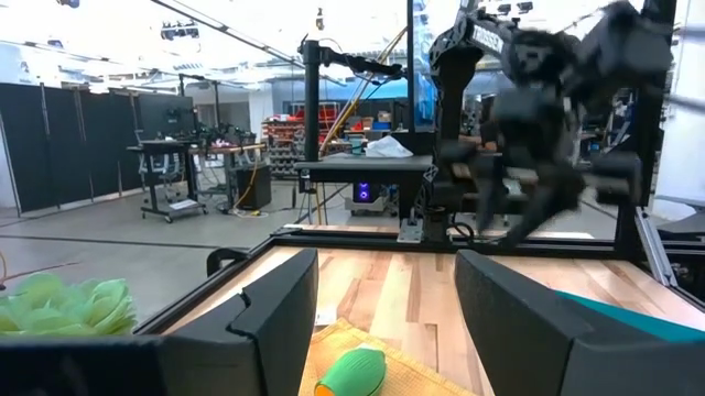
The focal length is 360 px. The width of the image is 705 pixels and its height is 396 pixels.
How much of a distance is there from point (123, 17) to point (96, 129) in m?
1.624

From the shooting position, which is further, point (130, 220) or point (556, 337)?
point (130, 220)

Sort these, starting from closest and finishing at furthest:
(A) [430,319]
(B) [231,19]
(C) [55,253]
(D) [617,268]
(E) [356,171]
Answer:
(A) [430,319], (D) [617,268], (E) [356,171], (C) [55,253], (B) [231,19]

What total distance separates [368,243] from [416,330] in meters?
0.320

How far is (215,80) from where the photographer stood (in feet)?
16.707

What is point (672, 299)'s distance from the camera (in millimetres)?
527

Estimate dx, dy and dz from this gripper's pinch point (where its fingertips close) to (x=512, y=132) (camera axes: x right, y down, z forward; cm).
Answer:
(14.3, -8.6, 23.6)

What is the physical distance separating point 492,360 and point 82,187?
568.0 cm

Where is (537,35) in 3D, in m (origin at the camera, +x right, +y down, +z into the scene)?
(0.170, -0.156, 0.331)

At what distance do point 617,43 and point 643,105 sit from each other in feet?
1.446

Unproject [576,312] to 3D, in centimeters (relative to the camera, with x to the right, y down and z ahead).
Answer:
(4.2, 2.1, 6.6)

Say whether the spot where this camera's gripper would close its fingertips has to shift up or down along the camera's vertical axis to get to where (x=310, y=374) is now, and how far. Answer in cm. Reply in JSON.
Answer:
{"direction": "down", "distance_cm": 17.0}

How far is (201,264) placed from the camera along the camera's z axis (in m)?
2.758

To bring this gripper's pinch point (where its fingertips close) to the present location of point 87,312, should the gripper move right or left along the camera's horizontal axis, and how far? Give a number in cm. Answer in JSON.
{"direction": "left", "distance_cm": 19.4}

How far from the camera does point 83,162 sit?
450.7 cm

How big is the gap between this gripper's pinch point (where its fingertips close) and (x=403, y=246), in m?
0.663

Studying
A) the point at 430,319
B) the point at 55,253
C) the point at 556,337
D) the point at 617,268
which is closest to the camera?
the point at 556,337

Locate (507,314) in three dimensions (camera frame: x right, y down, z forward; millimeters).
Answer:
(32, 24, 76)

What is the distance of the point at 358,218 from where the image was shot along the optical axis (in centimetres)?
349.2

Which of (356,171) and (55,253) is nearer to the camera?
(356,171)

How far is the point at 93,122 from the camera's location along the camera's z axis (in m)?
4.569

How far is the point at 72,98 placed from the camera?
435.4cm

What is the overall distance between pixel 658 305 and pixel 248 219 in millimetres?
3742

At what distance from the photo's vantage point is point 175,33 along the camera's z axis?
16.056 ft

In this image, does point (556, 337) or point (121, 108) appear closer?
point (556, 337)

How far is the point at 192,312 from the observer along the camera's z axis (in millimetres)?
534

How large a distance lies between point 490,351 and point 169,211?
14.622ft
